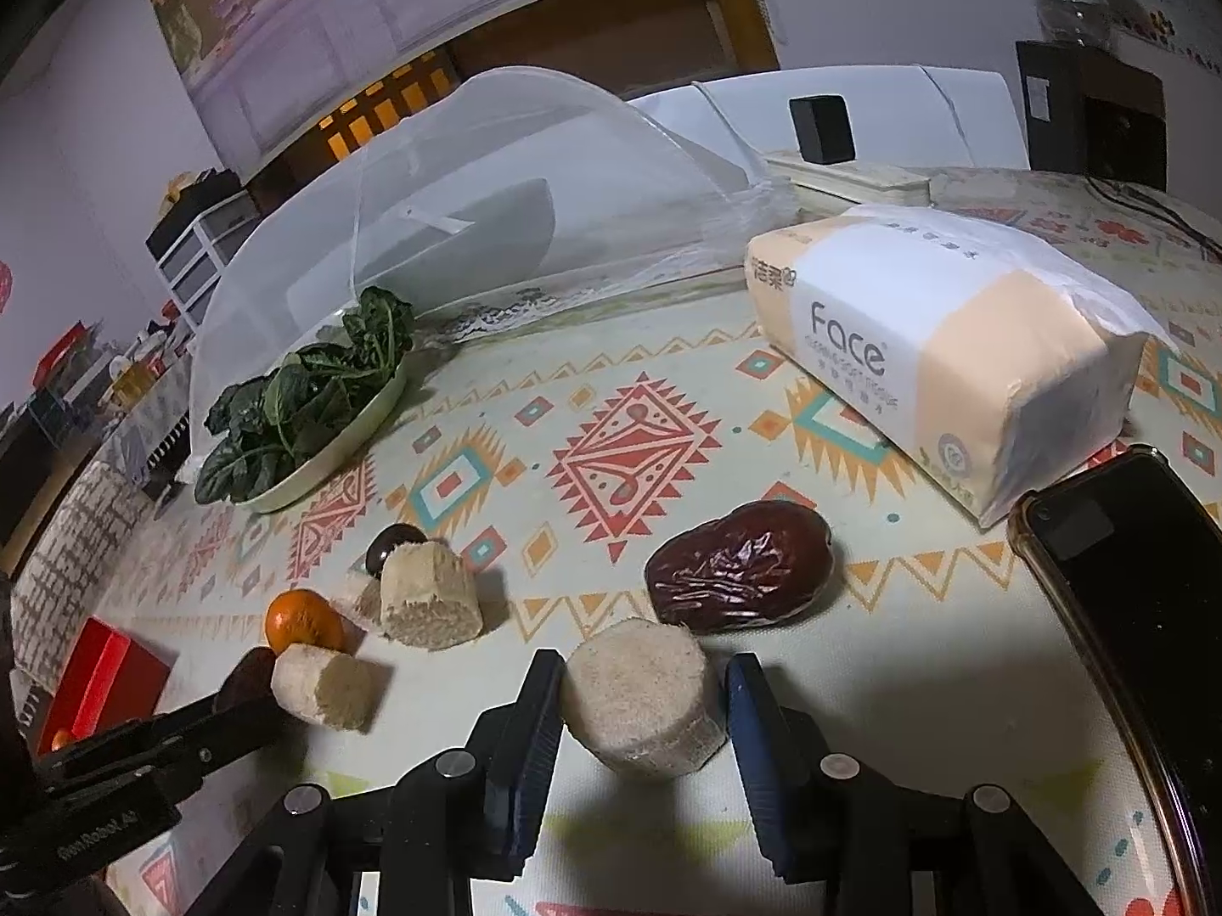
Between the dark date at (755, 566) and the pale cut chunk at (429, 604), the distance is 98 mm.
The span of the dark date at (755, 566) along its longest direction is 49 mm.
A grasp on the dark date at (755, 566) requires a jaw opening of about 29 mm.
In this photo, of the dark date at (755, 566) and the pale cut chunk at (429, 604), the more distant one is the pale cut chunk.
